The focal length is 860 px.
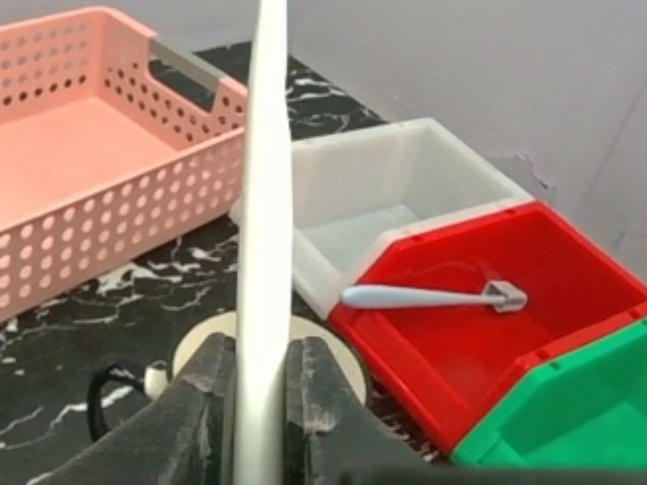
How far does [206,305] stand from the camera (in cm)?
57.5

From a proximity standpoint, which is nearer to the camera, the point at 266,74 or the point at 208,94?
the point at 266,74

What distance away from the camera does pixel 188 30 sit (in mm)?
862

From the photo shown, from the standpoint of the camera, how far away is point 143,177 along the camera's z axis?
1.777 feet

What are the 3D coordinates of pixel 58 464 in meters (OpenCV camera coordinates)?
(-0.141, 0.118, 0.450)

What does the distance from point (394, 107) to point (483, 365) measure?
0.34 metres

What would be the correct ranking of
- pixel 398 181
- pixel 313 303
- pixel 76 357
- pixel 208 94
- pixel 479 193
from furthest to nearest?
pixel 208 94
pixel 398 181
pixel 479 193
pixel 313 303
pixel 76 357

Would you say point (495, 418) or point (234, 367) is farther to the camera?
point (495, 418)

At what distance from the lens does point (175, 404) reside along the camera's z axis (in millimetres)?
105

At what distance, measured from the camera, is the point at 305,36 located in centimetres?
90.2

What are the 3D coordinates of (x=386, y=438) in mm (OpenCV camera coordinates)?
(7, 22, 97)

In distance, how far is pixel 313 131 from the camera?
794 mm

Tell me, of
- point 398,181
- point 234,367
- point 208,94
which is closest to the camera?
point 234,367

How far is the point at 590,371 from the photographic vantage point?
0.50 metres

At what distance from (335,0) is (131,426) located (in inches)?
31.71

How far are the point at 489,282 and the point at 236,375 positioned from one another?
520 mm

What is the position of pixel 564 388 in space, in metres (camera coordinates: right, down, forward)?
(0.139, 0.084, 0.494)

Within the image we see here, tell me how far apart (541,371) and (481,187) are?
21.0 centimetres

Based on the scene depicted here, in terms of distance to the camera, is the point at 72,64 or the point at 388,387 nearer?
the point at 388,387

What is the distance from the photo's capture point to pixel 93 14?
0.70 meters

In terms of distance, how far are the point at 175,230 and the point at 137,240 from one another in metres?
0.04

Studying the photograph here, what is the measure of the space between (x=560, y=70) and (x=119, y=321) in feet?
1.35

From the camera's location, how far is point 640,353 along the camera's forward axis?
0.53m
